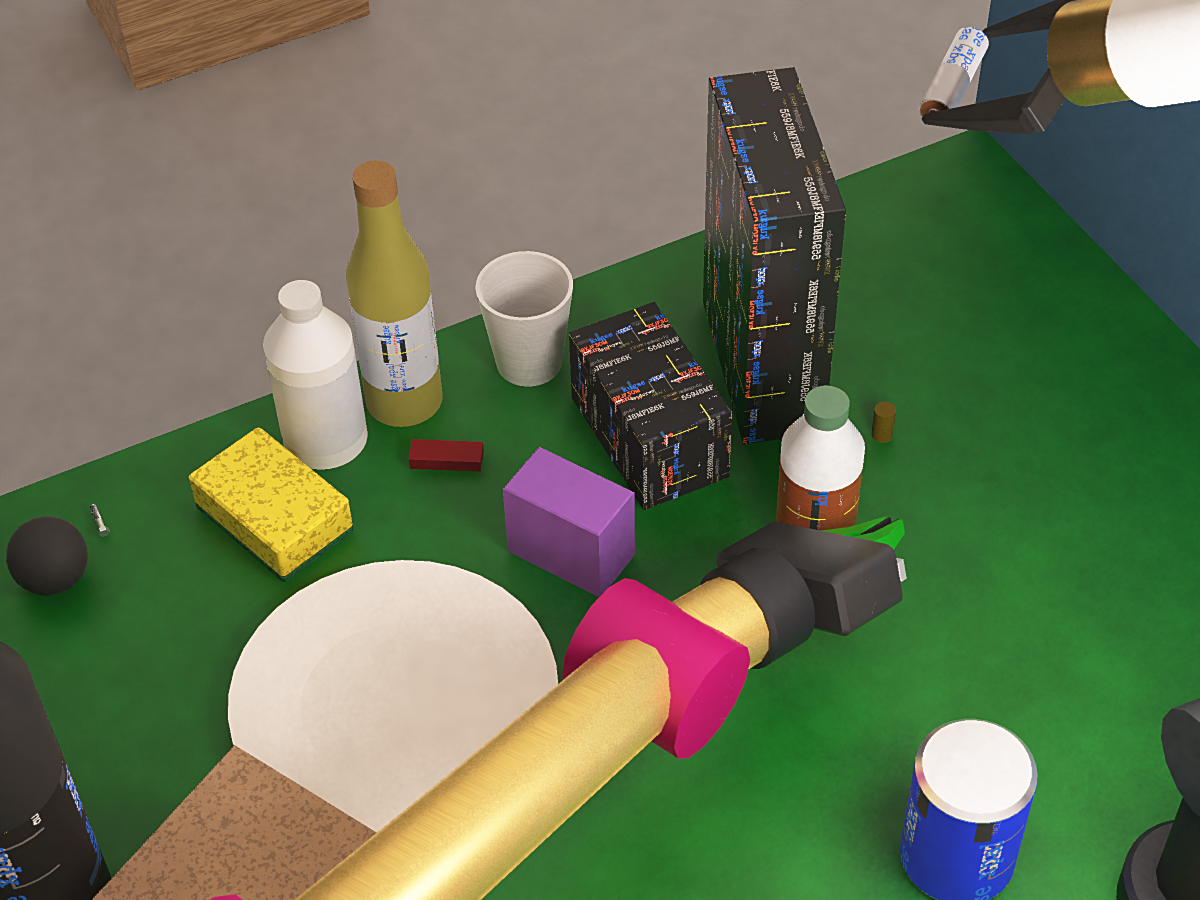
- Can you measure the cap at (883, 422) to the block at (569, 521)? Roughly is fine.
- around 0.3 m
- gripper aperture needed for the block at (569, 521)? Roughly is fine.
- around 0.1 m
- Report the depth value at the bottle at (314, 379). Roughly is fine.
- around 1.5 m
